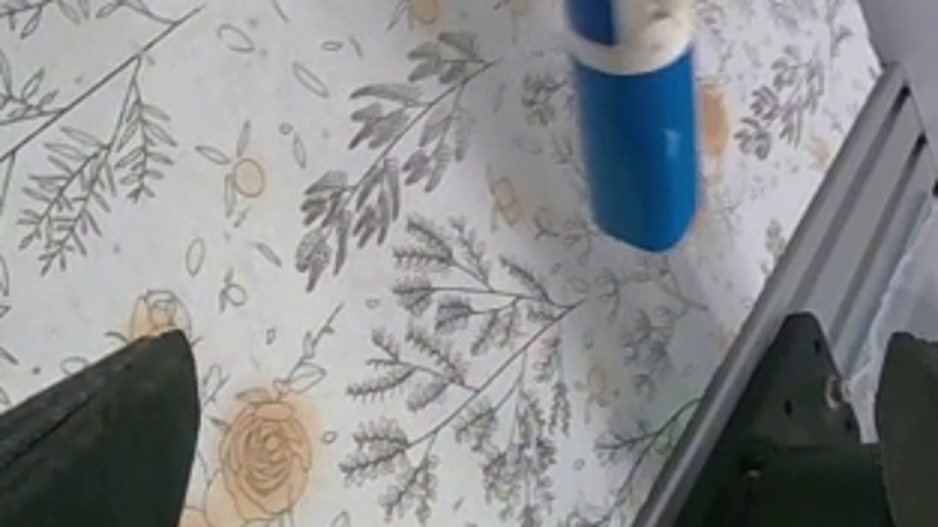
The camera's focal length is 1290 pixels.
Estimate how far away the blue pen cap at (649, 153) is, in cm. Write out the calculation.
Real size ≈ 1.3 cm
Edges: (585, 160), (696, 149)
Size in the image = √((696 − 585)² + (160 − 149)²) = 112 px
Distance = focal length × real size ÷ size in the image = 1290 × 1.3 ÷ 112 = 15.0 cm
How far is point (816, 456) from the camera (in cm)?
44.0
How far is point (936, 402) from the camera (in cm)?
12.9
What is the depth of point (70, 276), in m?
0.260
